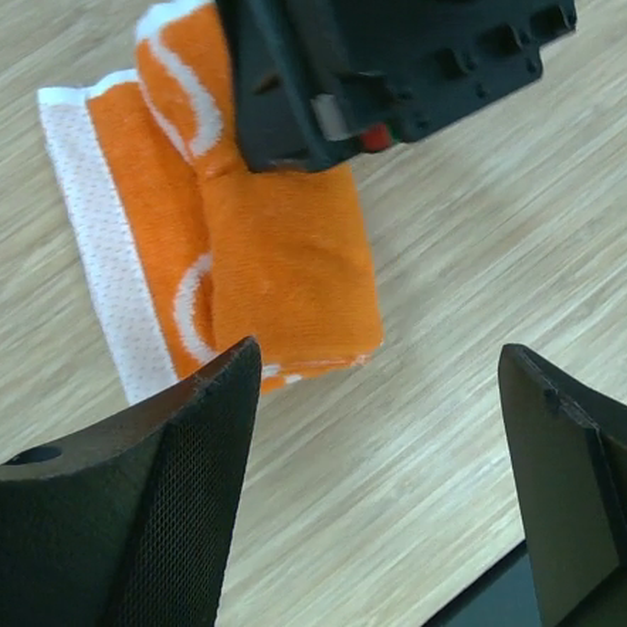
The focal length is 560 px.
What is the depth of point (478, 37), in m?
0.120
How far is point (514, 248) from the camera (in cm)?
24.2
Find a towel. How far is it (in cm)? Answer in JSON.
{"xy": [209, 254], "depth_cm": 21.2}
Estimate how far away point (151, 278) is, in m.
0.214
